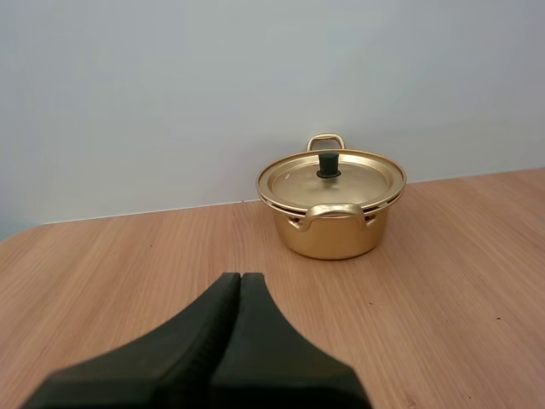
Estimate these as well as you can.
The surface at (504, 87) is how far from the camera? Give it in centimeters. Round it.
46 cm.
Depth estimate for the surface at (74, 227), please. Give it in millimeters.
487 mm.
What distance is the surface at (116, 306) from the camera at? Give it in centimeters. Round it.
33 cm.
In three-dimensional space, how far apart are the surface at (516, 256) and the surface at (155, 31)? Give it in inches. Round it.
19 in.
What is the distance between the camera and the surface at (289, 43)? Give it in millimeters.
411 mm.
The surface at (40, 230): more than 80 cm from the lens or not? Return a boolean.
False
